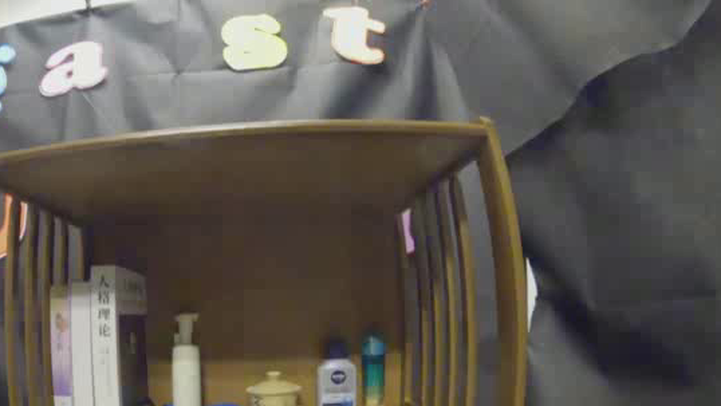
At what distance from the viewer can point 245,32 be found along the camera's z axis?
3.860ft

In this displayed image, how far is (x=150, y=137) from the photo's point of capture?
0.378 metres

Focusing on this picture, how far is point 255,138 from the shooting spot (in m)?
0.415

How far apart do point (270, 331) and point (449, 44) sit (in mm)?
1087

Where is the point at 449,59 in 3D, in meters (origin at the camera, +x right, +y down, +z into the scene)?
(0.307, -0.505, 1.251)

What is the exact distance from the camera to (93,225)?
2.048 feet

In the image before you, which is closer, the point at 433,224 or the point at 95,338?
the point at 95,338

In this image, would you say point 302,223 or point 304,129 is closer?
point 304,129

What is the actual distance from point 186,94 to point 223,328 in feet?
2.458

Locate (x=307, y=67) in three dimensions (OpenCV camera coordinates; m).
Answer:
(-0.122, -0.441, 1.171)

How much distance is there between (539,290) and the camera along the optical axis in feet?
3.337

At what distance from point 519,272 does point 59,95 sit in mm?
1215

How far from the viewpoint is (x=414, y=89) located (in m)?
1.200

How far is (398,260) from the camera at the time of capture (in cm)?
75.2

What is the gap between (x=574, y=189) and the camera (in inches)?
35.06

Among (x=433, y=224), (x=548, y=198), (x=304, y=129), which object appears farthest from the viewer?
(x=548, y=198)

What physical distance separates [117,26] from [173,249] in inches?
37.73

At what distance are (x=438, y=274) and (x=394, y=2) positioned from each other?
1149 millimetres

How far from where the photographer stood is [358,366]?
676 mm

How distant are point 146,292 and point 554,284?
0.898m

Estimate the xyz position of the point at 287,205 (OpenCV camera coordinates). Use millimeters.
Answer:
(-112, 5, 660)

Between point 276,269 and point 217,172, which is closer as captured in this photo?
point 217,172

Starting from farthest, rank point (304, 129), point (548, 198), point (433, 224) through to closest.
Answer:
1. point (548, 198)
2. point (433, 224)
3. point (304, 129)
